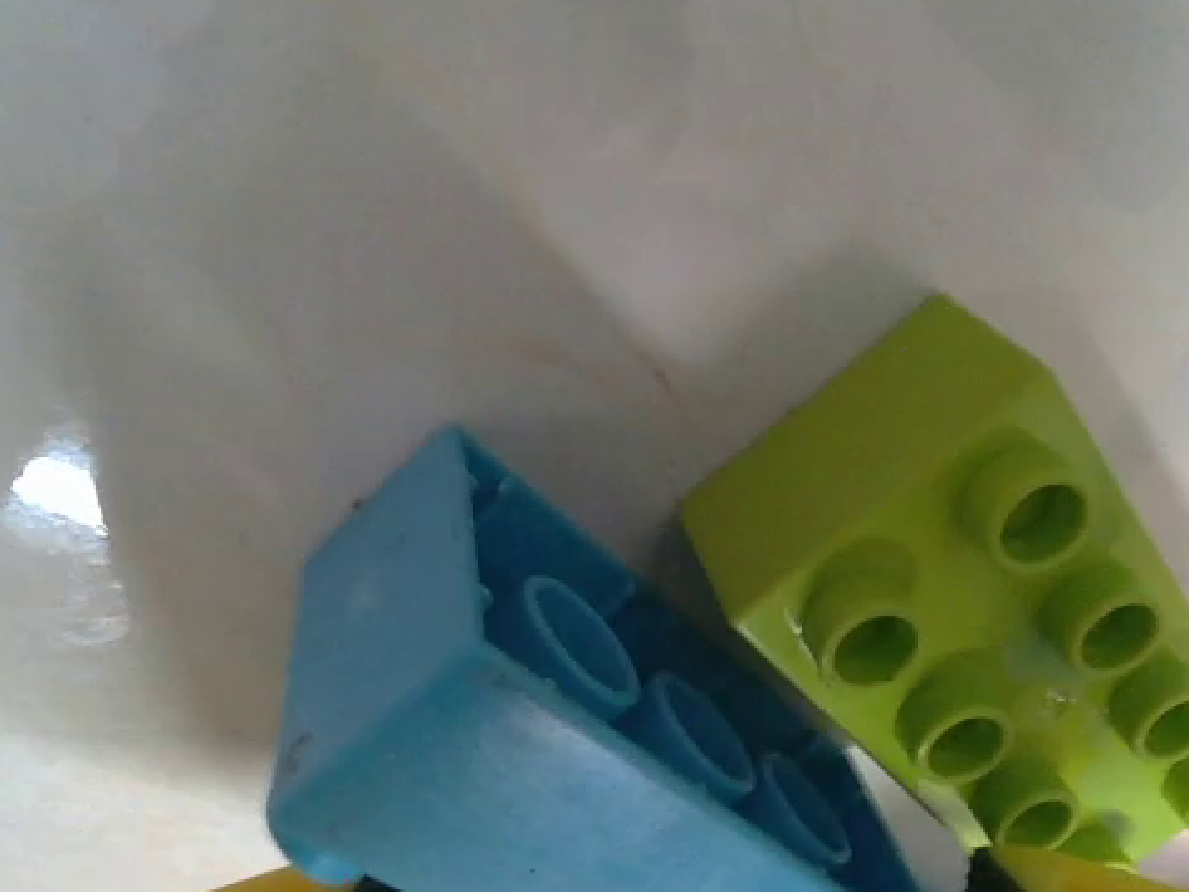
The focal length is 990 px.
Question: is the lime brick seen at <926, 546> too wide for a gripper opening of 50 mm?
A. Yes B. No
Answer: B

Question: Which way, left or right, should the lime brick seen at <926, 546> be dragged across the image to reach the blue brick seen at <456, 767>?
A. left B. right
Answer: A

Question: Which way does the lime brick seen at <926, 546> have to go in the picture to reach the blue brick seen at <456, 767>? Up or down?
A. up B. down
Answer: B

